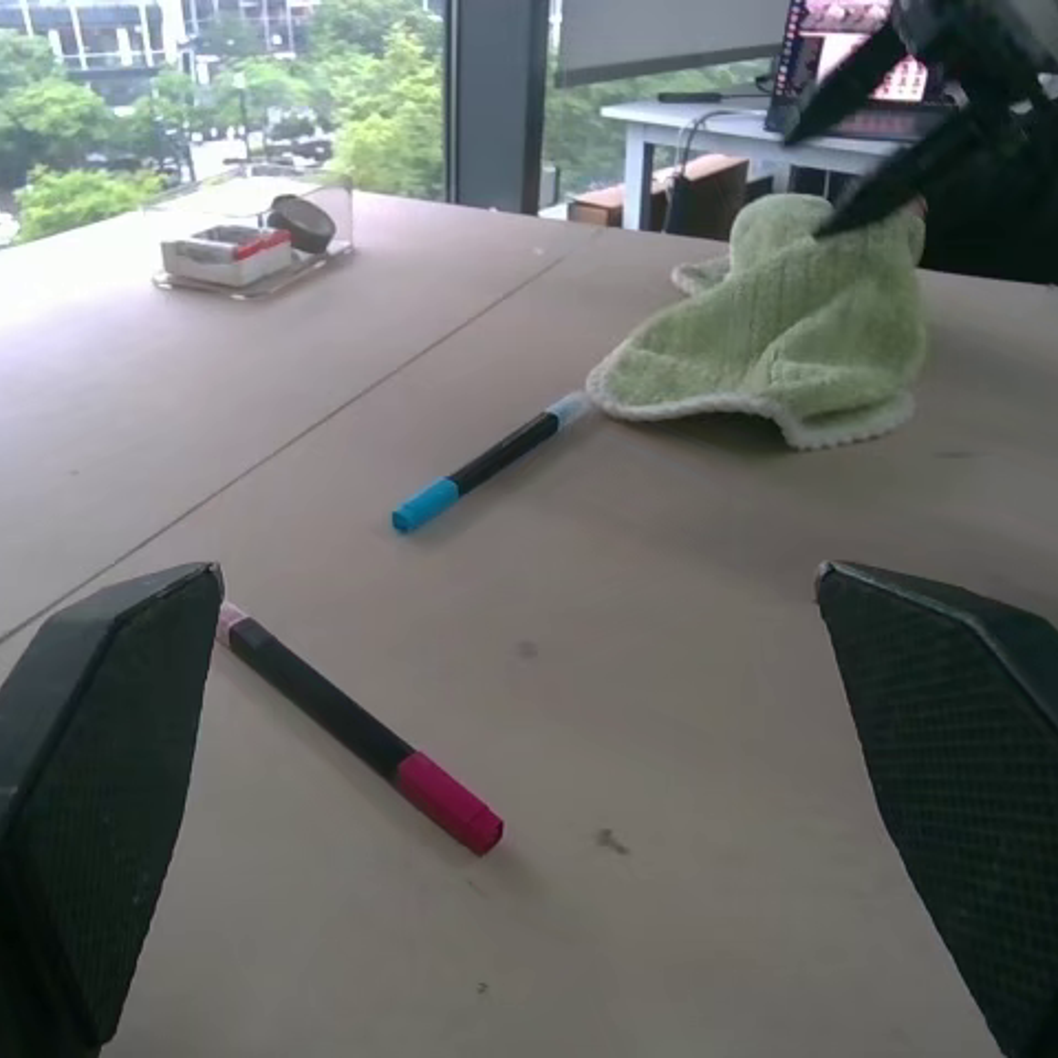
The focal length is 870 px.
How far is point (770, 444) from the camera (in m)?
0.394
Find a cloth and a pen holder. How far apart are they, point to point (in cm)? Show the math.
Cloth: pixel (796, 331), depth: about 42.6 cm
Pen holder: pixel (243, 232), depth: about 60.6 cm
Gap across the image: about 33.0 cm
Depth gap = 60.6 - 42.6 = 18.0 cm
Distance = sqrt(gap across the image^2 + depth gap^2) = sqrt(33.0^2 + 18.0^2) = 37.6 cm
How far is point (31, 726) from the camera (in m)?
0.064
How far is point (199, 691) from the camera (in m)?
0.092
